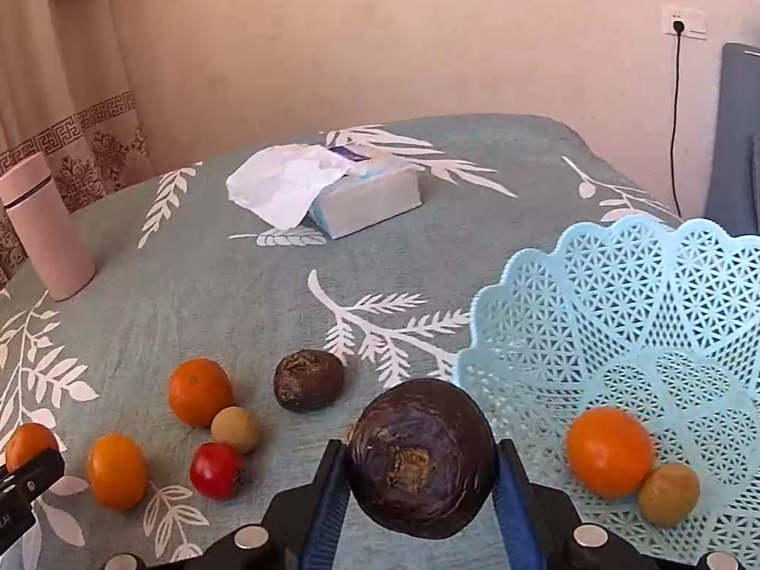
> If you stood where the camera is, facing the same way, which way, left or right, would you turn your head to look straight at the pink flask?
left
> Suppose we store range-from-camera for the dark fruit at 420,456 and the pink flask. Which gets the maximum of the two ranges, the pink flask or the dark fruit at 420,456?
the pink flask
> In a depth map where nearer surfaces are rendered brighter, which of the pink flask or the dark fruit at 420,456 would appear brighter?
the dark fruit
> Of the two sideways gaps around the pink flask, is the gap to the left border the larger one?
no
